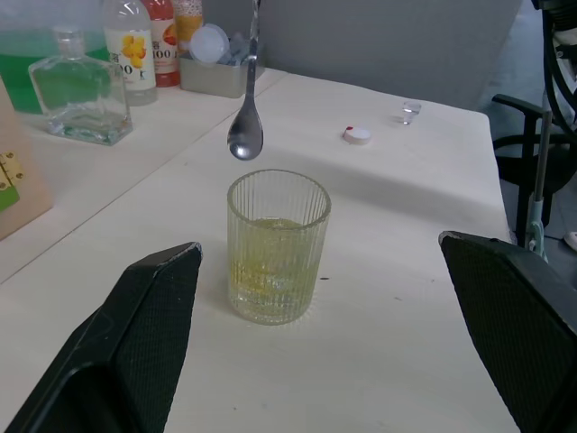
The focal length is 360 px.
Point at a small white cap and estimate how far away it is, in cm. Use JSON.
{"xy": [355, 135], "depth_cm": 50.7}
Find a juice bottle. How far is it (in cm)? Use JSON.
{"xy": [160, 33], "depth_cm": 55.7}
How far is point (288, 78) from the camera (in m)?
0.718
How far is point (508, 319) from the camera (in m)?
0.072
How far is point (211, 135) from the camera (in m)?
0.493
